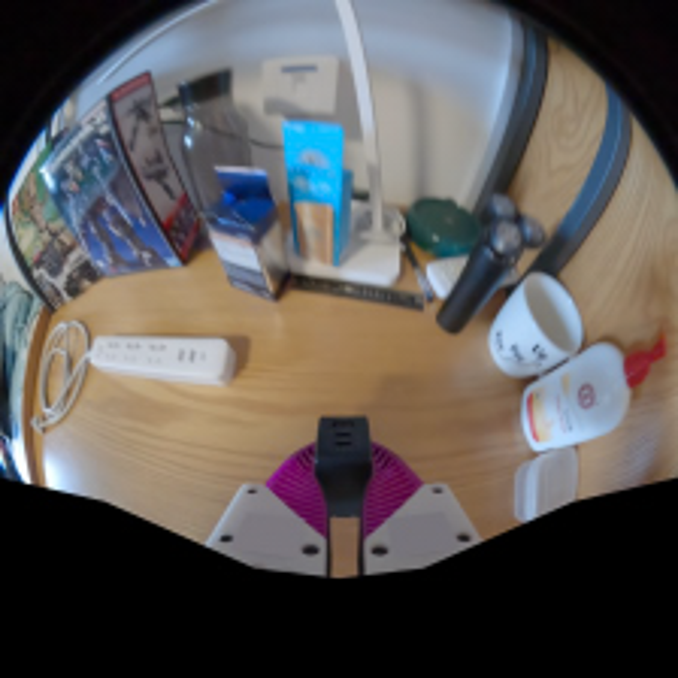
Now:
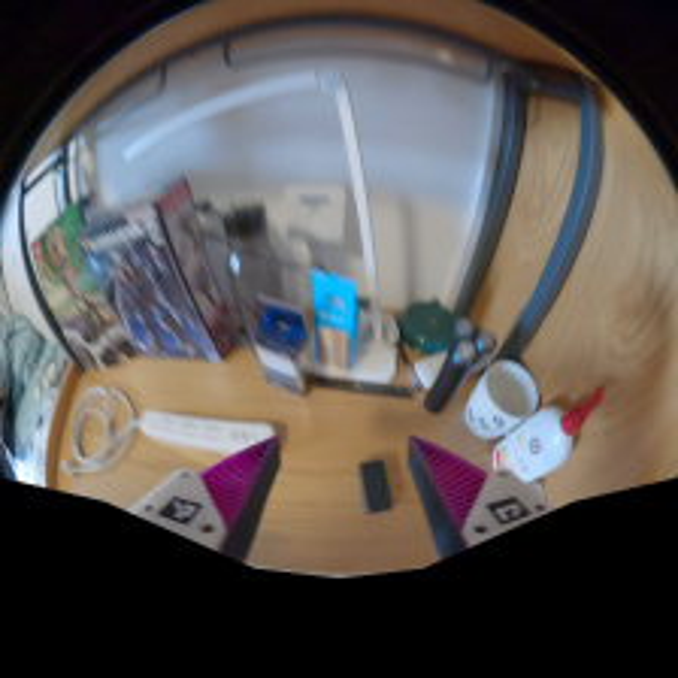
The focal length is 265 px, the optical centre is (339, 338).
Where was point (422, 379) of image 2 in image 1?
[435, 287]
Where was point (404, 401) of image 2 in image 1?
[410, 311]
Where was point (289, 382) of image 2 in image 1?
[254, 280]
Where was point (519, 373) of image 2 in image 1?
[560, 295]
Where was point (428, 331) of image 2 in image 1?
[443, 229]
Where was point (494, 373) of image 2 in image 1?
[532, 288]
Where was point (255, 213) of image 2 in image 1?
[218, 75]
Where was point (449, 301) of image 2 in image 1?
[467, 203]
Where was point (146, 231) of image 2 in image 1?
[96, 125]
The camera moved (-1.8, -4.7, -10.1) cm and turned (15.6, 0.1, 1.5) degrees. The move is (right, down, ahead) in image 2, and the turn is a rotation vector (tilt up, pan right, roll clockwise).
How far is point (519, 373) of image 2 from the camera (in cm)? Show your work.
Match in image 1: (560, 295)
Lens distortion: too large to triangulate
Estimated depth ≈ 32.5 cm
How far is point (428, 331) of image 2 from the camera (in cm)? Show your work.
Match in image 1: (443, 229)
Lens distortion: too large to triangulate
Estimated depth ≈ 44.4 cm
